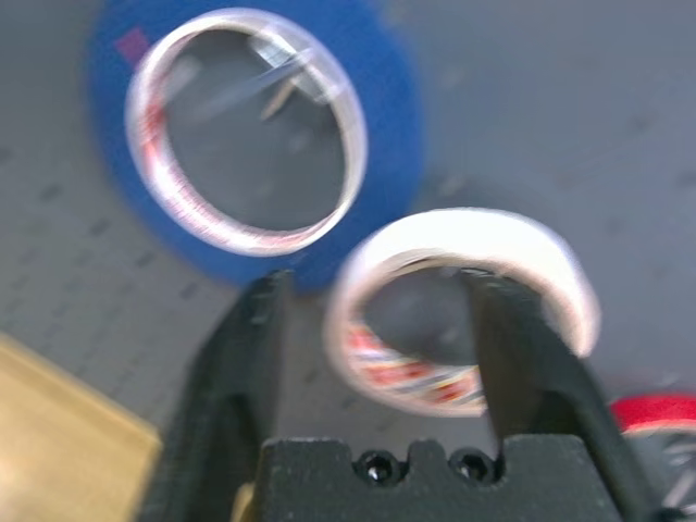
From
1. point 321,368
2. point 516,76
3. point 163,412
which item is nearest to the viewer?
point 516,76

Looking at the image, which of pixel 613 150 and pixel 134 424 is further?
pixel 134 424

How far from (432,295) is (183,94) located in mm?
122

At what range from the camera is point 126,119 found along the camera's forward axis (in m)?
0.149

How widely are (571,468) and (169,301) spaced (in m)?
0.193

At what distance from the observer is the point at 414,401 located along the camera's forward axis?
173 millimetres

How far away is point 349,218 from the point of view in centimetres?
15.4

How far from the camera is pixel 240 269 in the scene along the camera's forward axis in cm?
17.5

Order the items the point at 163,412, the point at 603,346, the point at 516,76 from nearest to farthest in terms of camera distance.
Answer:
the point at 516,76 < the point at 603,346 < the point at 163,412

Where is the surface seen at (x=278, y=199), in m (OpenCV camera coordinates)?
(-0.025, -0.023, 0.167)

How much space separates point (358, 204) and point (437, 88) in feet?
0.149

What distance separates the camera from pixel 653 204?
0.140 meters

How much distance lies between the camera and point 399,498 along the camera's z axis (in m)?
0.060

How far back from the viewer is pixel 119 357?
0.809 feet

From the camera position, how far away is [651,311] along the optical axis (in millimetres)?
160

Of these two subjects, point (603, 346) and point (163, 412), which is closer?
point (603, 346)

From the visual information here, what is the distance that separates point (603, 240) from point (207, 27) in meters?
0.149

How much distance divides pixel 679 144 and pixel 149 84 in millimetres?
169

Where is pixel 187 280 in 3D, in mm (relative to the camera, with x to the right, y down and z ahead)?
(-74, 10, 203)

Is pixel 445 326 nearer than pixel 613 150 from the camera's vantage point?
No

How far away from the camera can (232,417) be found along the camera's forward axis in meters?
0.085

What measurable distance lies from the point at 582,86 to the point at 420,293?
0.092 metres

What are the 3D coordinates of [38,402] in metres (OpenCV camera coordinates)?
(-0.182, 0.085, 0.252)
